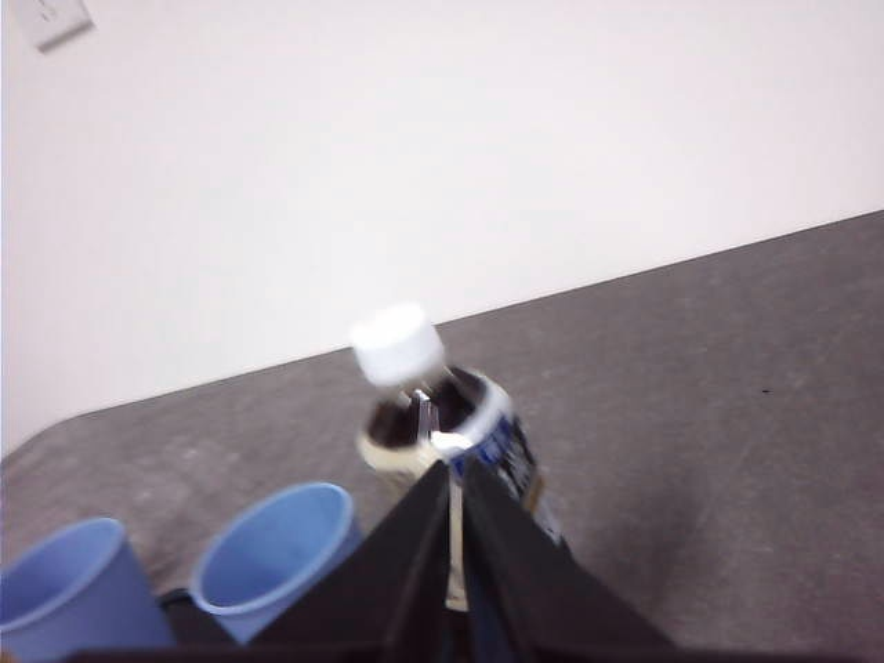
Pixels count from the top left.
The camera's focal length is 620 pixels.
Prompt: gripper stays still: does the blue cup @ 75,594 need to go right to line up with it? (yes/no)
Response: Yes.

Prompt: What's the vertical direction in the image for the gripper to retreat from the blue cup?
Response: up

Prompt: Horizontal direction for moving the blue cup to the cap @ 397,344? (left/right)
Response: right

Prompt: To put the cap @ 397,344 at the blue cup, which way in the frame must it move? Answer with up or down.
Response: down

Prompt: Does moving the gripper forward 40 centimetres result in the fingertips stopping short of the blue cup? (yes/no)
Response: No.

